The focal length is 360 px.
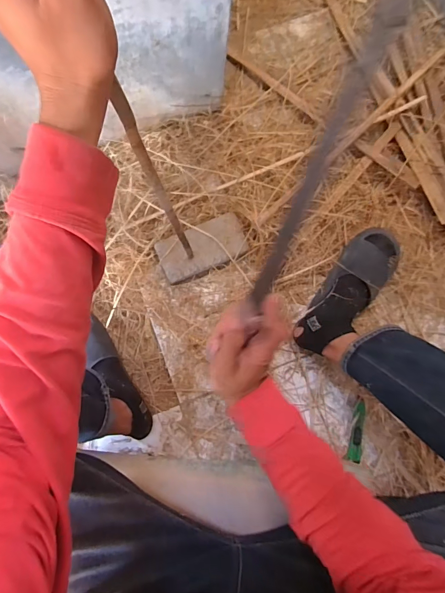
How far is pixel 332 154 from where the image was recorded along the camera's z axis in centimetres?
89.7

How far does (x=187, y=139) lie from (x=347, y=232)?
0.471 metres

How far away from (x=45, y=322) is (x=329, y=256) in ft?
2.551

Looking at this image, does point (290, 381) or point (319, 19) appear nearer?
point (290, 381)

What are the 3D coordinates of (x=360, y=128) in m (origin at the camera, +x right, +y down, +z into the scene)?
(0.335, -0.414, 0.907)

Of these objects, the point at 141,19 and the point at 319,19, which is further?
the point at 319,19

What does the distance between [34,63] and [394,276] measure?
0.884 metres

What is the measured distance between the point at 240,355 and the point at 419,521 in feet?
1.048

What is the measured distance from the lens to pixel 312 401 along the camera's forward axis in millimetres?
856

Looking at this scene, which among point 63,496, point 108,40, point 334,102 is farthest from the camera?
point 334,102

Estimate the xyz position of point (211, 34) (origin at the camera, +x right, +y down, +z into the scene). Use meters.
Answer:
(-0.024, -0.525, 0.704)

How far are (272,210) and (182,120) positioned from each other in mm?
337

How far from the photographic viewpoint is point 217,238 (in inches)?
34.08

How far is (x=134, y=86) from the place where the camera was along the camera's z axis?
768 mm

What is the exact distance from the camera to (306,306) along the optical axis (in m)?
0.895

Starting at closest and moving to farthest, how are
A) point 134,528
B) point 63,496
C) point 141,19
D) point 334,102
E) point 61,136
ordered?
point 61,136 < point 63,496 < point 134,528 < point 141,19 < point 334,102

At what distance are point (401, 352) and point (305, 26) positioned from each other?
94.3 centimetres

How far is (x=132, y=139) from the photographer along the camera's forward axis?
0.372 m

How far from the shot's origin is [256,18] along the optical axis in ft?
3.393

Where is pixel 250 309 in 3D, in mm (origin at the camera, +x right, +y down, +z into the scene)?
(28, 13, 381)

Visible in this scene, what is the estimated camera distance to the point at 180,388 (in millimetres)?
842

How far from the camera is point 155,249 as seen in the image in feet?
2.791

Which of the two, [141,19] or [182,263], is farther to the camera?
[182,263]
